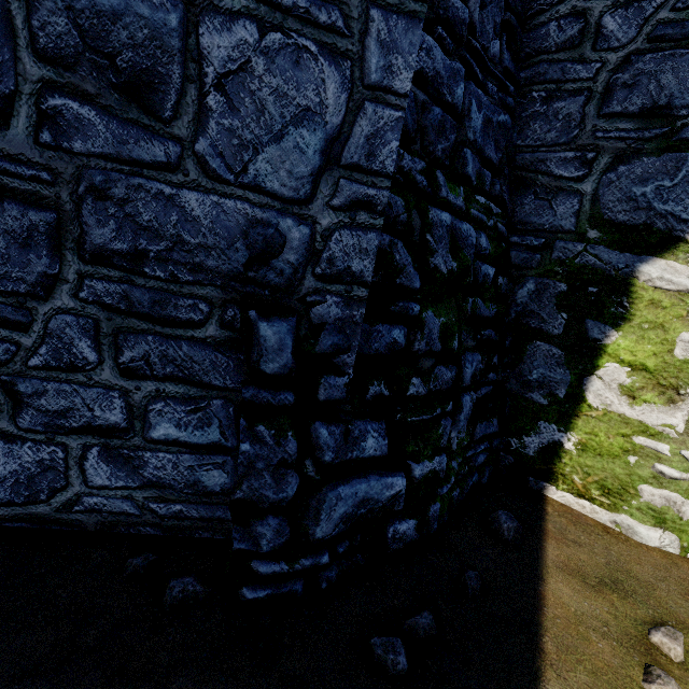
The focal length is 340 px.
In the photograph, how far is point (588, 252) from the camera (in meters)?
3.47

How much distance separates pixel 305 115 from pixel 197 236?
89 centimetres

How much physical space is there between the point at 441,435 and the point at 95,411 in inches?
101

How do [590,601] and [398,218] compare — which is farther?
[590,601]

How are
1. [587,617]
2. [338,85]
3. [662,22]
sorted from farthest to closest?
1. [662,22]
2. [587,617]
3. [338,85]

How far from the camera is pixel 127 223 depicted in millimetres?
1914

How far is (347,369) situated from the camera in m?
2.30

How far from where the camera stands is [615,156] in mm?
3271

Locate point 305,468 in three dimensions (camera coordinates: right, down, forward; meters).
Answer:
(-0.25, 0.79, 2.18)

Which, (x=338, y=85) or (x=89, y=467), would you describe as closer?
(x=338, y=85)

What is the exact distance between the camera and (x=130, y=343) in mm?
2104

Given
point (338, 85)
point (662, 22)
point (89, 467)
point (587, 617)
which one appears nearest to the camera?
point (338, 85)

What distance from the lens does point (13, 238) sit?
188 cm

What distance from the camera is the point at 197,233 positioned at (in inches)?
77.4

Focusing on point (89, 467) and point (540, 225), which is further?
point (540, 225)

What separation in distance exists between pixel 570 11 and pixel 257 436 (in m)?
4.87

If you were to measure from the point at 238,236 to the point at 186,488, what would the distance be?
1.77m

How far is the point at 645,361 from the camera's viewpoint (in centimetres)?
328

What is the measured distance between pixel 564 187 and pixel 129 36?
149 inches

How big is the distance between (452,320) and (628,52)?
9.77 ft

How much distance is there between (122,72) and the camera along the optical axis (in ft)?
5.64

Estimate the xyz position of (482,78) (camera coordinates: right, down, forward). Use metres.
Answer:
(1.32, -2.54, 3.28)

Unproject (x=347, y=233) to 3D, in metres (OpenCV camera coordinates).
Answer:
(0.02, -0.66, 2.05)
